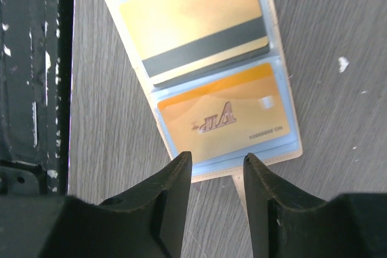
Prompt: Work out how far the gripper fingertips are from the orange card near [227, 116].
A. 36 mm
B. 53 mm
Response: A

